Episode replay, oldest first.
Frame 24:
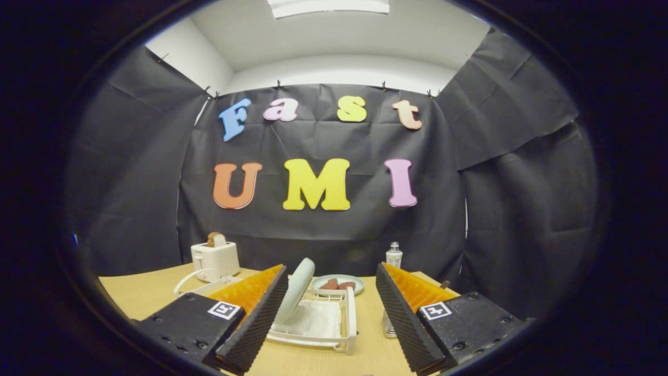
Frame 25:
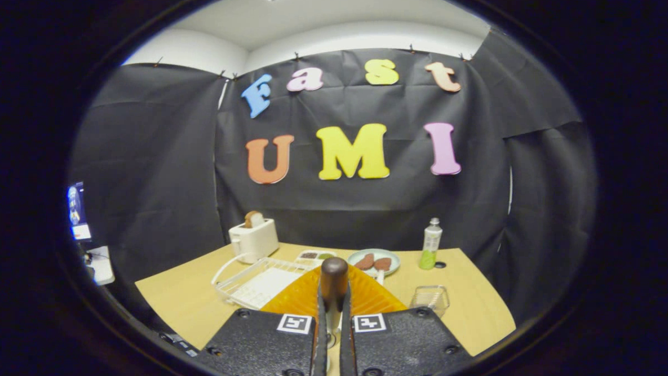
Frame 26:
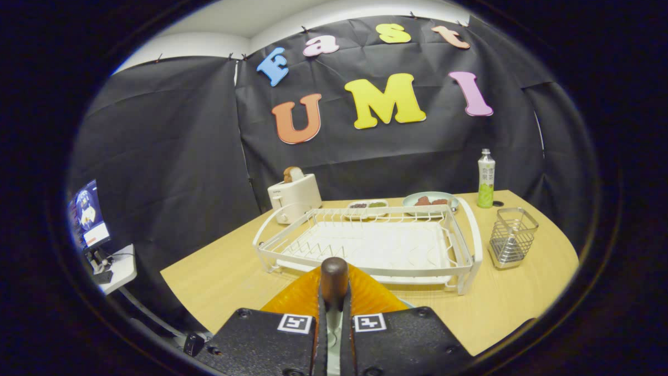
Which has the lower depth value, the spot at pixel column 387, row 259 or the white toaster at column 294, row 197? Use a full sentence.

Between the white toaster at column 294, row 197 and the spot at pixel column 387, row 259, the nearer to the camera turns out to be the spot at pixel column 387, row 259.

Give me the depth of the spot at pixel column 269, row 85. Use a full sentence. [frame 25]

Relative to the camera, the spot at pixel column 269, row 85 sits at a depth of 942 millimeters.

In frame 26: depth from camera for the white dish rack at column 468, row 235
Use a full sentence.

The white dish rack at column 468, row 235 has a depth from the camera of 338 millimeters.

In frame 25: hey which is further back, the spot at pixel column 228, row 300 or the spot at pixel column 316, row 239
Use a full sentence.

Depth comparison of the spot at pixel column 228, row 300 and the spot at pixel column 316, row 239: the farther is the spot at pixel column 316, row 239.

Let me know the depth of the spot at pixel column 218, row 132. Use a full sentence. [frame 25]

The image puts the spot at pixel column 218, row 132 at a depth of 979 millimeters.

